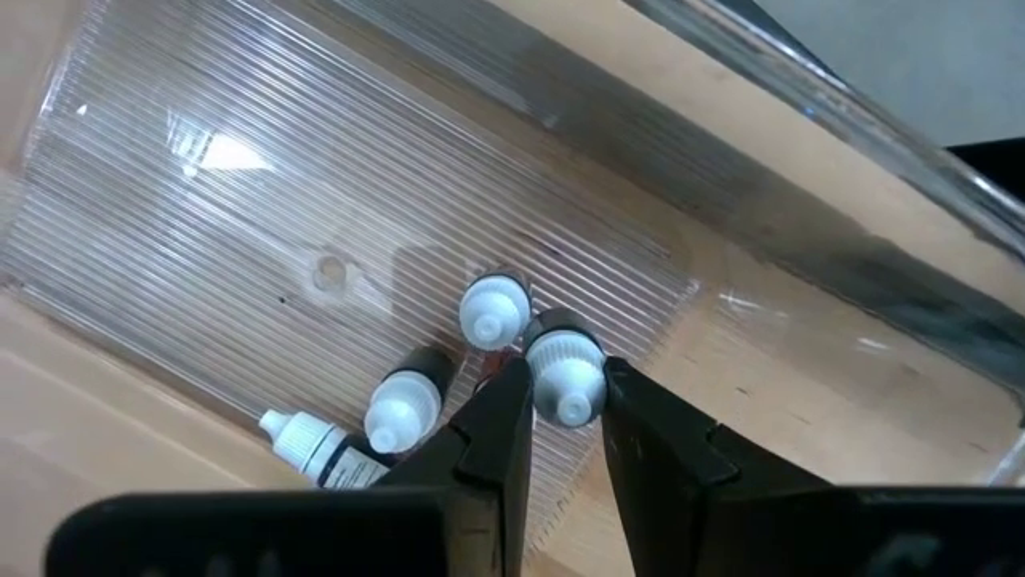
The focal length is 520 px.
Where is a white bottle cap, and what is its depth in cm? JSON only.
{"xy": [497, 298], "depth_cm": 13.5}
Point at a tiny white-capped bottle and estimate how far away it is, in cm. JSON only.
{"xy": [311, 441], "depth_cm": 16.0}
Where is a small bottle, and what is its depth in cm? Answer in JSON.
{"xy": [407, 399], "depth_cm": 14.3}
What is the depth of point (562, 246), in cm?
16.2
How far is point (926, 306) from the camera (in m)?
0.151
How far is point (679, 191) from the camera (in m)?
0.155
